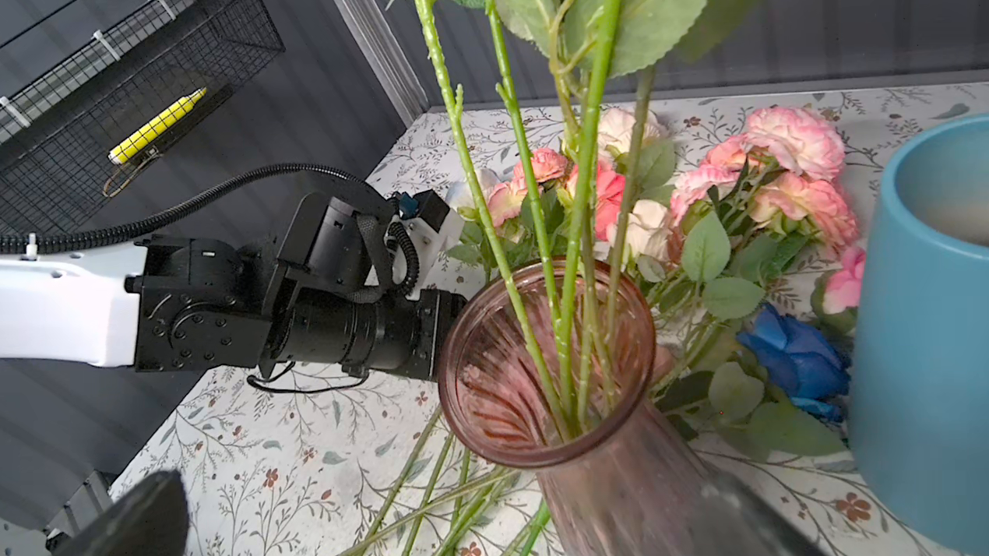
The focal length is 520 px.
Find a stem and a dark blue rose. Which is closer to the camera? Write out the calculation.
Stem: pixel (403, 482), depth ≈ 47.2 cm
Dark blue rose: pixel (798, 356), depth ≈ 32.7 cm
Comparison: 32.7 < 47.2
Answer: dark blue rose
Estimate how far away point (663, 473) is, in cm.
26.0
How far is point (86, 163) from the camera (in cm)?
66.3
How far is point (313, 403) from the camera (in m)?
0.60
